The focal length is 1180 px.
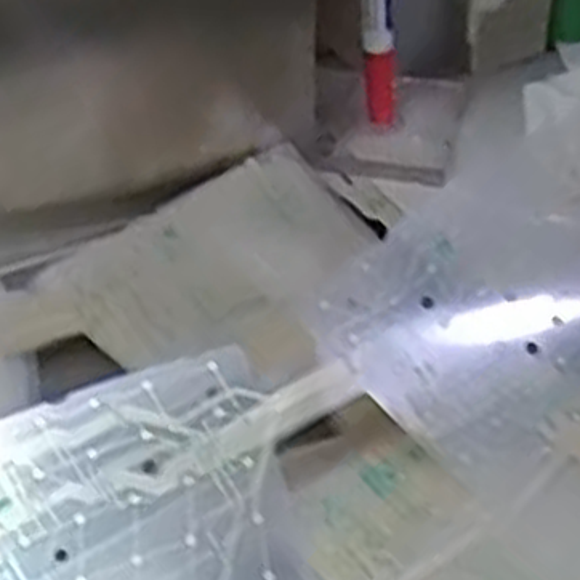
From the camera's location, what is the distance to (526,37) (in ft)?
2.196

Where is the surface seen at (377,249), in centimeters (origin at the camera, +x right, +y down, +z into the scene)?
(3.0, -1.4, 40.8)

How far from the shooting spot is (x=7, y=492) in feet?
1.186

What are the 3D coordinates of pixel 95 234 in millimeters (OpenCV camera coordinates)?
(-93, -26, 556)

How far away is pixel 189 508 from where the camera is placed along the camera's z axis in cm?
37.2

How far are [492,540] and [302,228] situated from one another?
208 mm

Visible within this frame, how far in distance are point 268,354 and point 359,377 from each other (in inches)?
3.55

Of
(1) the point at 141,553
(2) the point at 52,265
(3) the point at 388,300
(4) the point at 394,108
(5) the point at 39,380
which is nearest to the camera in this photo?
(1) the point at 141,553

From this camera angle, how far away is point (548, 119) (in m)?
0.618

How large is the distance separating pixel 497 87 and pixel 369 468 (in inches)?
12.33

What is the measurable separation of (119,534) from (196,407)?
0.048 meters

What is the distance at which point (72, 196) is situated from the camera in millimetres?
546

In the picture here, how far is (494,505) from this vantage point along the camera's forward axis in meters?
0.393

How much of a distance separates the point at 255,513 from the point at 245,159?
0.803 ft

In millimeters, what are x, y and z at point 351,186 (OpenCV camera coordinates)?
(31, -52, 602)

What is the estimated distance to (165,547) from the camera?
1.201 feet

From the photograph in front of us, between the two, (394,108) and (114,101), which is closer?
(114,101)

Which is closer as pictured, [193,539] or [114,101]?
[193,539]

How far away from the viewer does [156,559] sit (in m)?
0.363

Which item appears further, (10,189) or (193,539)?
(10,189)

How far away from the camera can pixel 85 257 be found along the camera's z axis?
54.3 centimetres

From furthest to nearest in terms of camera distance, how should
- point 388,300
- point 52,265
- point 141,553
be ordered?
point 52,265 → point 388,300 → point 141,553

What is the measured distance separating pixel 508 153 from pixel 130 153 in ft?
0.650
